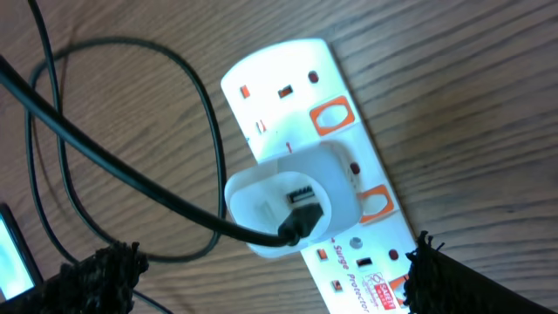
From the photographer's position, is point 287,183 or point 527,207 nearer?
point 287,183

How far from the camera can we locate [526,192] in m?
0.154

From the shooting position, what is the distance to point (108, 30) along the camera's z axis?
8.59 inches

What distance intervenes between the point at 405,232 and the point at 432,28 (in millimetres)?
113

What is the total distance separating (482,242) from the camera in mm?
167

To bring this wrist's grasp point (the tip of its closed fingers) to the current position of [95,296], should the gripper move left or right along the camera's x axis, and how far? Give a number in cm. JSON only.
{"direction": "left", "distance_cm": 4.8}

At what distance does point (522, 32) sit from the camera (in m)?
0.140

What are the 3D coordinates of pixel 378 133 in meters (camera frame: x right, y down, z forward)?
(0.062, -0.014, 0.172)

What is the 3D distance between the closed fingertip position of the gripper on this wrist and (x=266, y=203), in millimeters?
46

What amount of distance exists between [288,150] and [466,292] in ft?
0.361

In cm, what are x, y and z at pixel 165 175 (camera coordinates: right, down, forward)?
(-9.1, 1.7, 23.3)

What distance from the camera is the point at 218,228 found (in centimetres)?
8.9

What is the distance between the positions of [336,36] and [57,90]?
0.784ft

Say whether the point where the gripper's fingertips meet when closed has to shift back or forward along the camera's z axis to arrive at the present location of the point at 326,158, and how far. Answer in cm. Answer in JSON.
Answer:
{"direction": "forward", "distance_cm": 3.8}

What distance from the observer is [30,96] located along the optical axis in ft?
0.240

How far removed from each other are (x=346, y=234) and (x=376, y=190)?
0.031 meters

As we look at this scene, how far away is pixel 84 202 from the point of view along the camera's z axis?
0.893 feet

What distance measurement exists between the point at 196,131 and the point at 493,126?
0.619 ft

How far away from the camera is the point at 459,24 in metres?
0.147

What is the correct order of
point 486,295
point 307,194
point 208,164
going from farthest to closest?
point 208,164 > point 307,194 > point 486,295

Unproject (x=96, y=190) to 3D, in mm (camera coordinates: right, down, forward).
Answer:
(-169, 33, 263)

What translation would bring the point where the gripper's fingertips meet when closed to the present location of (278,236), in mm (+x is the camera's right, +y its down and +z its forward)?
(1, -5, 10)

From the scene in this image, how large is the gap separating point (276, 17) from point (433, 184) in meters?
0.140

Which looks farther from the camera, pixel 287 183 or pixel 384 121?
pixel 384 121

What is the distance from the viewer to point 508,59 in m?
0.144

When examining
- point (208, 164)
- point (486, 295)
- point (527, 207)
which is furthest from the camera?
point (208, 164)

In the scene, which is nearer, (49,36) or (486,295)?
(486,295)
